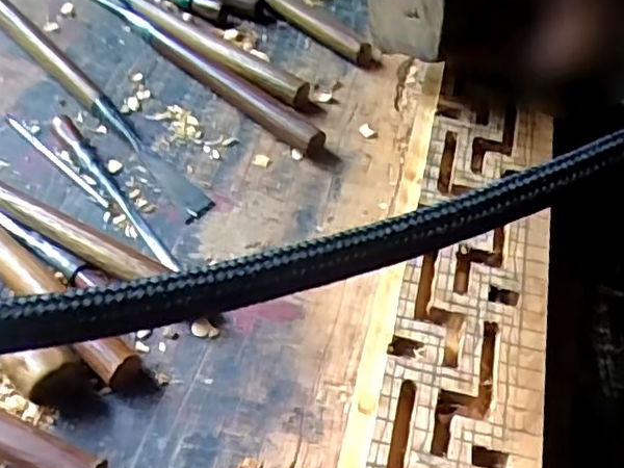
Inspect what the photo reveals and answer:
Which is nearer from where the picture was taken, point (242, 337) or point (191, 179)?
point (242, 337)

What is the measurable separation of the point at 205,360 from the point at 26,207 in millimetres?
133

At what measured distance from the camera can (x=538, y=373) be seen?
0.30 meters

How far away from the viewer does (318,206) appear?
0.39 metres

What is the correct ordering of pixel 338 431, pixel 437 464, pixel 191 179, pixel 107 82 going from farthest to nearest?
pixel 107 82 → pixel 191 179 → pixel 338 431 → pixel 437 464

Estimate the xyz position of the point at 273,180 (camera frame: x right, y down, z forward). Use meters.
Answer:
(-0.023, -0.032, 0.400)

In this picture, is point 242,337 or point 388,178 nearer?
point 242,337

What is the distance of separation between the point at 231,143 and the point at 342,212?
0.09 m

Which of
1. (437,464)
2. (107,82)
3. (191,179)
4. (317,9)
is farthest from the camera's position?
(317,9)

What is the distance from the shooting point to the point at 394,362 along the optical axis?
29.8 cm

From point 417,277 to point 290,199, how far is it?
99 mm

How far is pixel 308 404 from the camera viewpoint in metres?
0.32

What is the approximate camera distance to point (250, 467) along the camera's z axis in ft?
0.97

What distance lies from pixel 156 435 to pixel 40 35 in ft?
0.94

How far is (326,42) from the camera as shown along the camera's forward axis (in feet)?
1.54

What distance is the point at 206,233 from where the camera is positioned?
37.5 cm

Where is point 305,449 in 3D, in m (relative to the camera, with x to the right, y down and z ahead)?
(-0.003, 0.097, 0.304)

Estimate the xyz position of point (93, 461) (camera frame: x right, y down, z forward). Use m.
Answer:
(-0.091, 0.095, 0.282)

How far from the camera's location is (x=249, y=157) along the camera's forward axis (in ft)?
1.35

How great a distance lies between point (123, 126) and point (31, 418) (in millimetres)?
184

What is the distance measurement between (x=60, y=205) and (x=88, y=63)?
0.13 metres

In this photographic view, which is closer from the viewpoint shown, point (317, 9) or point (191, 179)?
point (191, 179)

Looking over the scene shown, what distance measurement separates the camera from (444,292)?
32.3cm
